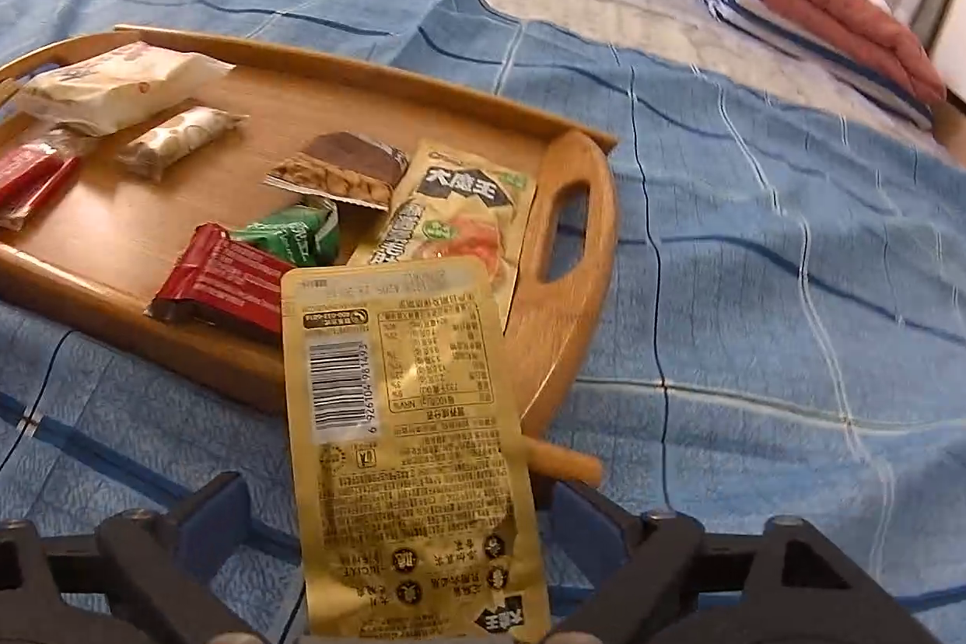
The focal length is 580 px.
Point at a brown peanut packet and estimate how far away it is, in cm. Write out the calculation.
Pixel: (415, 507)
Opposite edges: (294, 471), (521, 448)
Size in the image = sqrt((521 - 294)^2 + (471 - 448)^2) = 228 px
Real size: about 5.5 cm
Depth = focal length * real size / size in the image = 580 * 5.5 / 228 = 14.0 cm
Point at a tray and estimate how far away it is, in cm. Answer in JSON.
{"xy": [92, 261], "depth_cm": 21.5}
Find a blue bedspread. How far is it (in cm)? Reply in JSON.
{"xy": [813, 339], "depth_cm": 25.2}
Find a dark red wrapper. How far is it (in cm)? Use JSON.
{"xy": [221, 279], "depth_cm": 17.0}
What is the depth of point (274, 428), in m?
0.177
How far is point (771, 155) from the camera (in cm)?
41.9
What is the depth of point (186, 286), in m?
0.167
